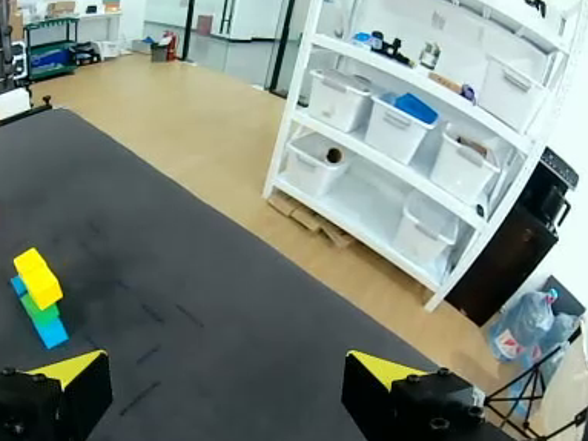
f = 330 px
Checking: how far is the point at (105,46) from my camera right now? (in m) Digits only.

3.19

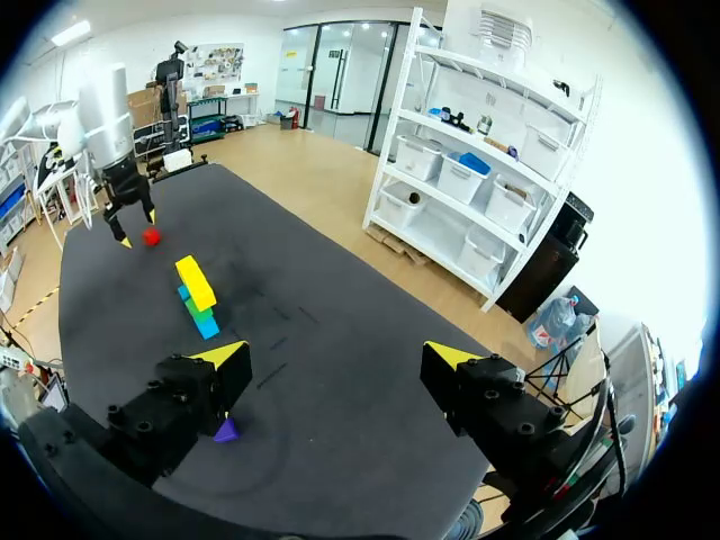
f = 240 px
Checking: how far is the point at (399,353) from my camera right now? (in m) Digits only.

0.37

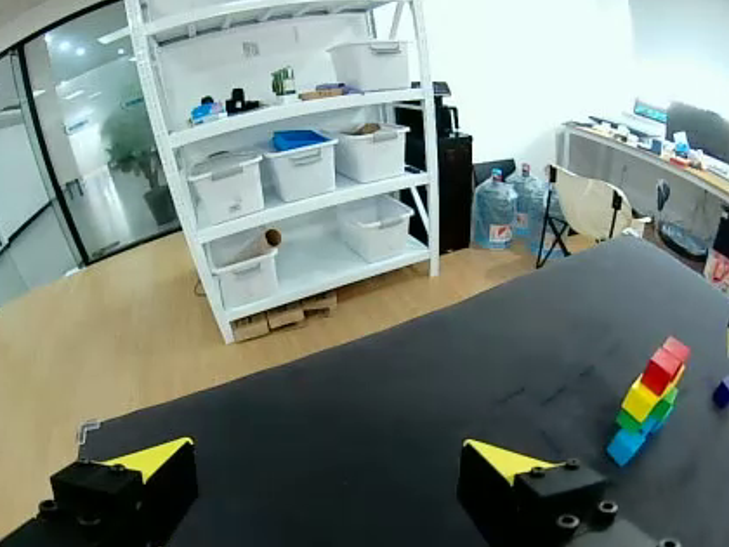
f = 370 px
Checking: how far is the point at (488,285) from my camera right now? (in m) Digits only.

1.84

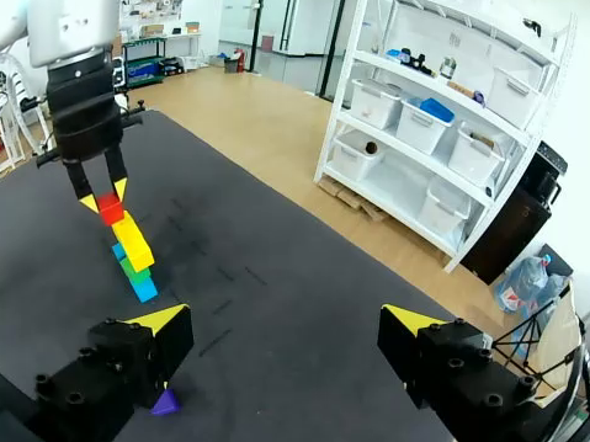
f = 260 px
Checking: how far is the point at (179,319) from my camera right now? (in m) Digits only.

0.10

